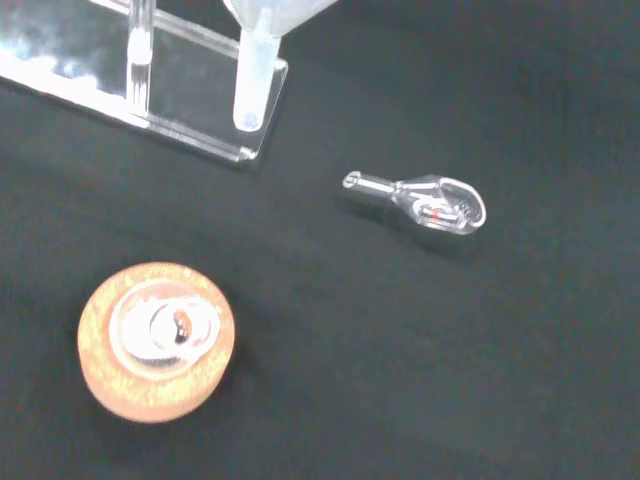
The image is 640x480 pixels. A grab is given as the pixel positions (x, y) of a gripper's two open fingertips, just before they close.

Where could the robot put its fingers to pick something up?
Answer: [[68, 326], [242, 350]]

